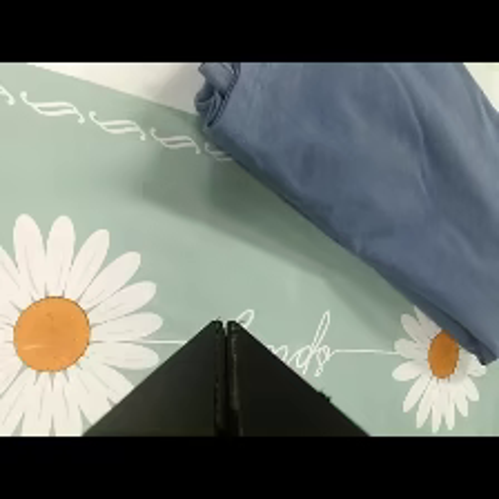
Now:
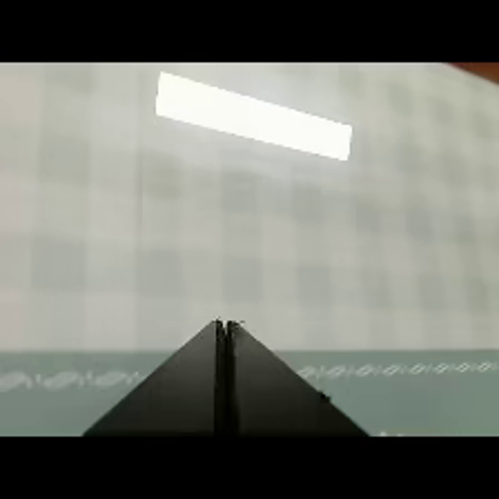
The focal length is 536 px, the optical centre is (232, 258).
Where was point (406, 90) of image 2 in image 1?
out of view
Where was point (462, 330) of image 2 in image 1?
out of view
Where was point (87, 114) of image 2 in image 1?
out of view
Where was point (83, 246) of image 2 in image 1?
out of view
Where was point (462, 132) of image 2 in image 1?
out of view
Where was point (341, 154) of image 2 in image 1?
out of view
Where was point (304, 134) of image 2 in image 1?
out of view
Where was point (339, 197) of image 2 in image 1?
out of view
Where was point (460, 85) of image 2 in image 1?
out of view
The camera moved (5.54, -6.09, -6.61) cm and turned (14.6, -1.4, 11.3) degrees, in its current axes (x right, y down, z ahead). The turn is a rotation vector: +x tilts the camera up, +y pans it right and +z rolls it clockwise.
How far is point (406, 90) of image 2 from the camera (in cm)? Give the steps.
Match in image 1: out of view, so can't triangulate
Depth by eye ≈ 66.9 cm
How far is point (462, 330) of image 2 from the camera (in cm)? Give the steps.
Match in image 1: out of view, so can't triangulate
Depth by eye ≈ 58.6 cm
